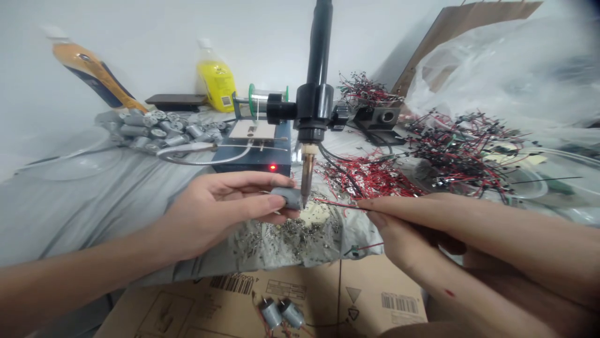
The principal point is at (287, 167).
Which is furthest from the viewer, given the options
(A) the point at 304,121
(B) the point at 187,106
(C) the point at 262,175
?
(B) the point at 187,106

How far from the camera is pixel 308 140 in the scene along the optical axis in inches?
4.35

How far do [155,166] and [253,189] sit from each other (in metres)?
0.249

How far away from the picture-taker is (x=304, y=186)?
4.61 inches

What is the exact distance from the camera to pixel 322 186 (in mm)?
255

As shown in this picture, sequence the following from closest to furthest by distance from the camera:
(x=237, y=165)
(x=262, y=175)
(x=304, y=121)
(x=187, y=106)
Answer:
(x=304, y=121)
(x=262, y=175)
(x=237, y=165)
(x=187, y=106)

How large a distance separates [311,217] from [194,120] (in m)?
0.431

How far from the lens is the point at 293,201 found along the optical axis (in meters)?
0.124

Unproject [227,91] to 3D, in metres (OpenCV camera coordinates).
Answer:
(-0.165, -0.278, 0.407)

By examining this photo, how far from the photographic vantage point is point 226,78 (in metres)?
0.384

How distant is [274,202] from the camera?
0.121 meters

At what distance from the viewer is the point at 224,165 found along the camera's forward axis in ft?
0.700

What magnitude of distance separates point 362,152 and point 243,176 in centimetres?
29.0

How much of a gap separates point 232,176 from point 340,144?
0.959 ft

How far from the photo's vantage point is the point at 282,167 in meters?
0.208

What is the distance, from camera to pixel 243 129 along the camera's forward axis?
0.226 meters

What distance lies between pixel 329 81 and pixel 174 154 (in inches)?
20.34

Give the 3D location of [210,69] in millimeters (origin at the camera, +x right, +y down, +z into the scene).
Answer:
(-187, -317, 361)

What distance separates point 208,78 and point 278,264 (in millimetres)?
520

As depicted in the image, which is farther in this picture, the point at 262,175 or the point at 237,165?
the point at 237,165

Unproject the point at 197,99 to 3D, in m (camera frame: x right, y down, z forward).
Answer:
(-0.270, -0.272, 0.445)
